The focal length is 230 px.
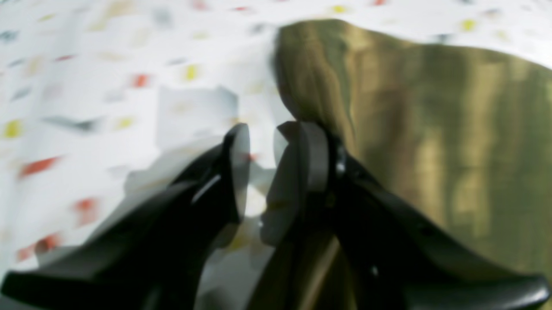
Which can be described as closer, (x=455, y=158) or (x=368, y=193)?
(x=368, y=193)

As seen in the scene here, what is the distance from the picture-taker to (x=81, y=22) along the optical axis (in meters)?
0.109

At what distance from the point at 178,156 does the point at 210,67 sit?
4.6 cm

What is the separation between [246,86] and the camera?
115 millimetres

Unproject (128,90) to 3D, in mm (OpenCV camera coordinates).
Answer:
(-70, -31, 107)

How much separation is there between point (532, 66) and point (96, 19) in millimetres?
239

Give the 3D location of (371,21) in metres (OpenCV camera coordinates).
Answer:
(0.051, -0.076, 0.129)

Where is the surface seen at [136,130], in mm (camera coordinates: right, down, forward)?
(-65, -12, 105)

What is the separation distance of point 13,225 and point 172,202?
8.1 centimetres

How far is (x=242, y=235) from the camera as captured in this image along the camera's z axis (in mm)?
97

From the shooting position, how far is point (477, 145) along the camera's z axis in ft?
0.380

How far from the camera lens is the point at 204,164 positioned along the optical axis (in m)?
0.088

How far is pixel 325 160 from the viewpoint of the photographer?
3.43 inches

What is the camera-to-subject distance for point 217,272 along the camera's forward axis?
9.5 centimetres

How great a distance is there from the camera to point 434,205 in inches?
4.22

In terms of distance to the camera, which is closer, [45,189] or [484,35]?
[45,189]

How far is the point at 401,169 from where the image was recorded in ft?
0.358

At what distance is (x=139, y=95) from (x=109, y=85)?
1.4 cm

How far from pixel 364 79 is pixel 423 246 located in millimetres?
94

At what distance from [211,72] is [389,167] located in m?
0.096

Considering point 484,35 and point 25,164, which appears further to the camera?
point 484,35
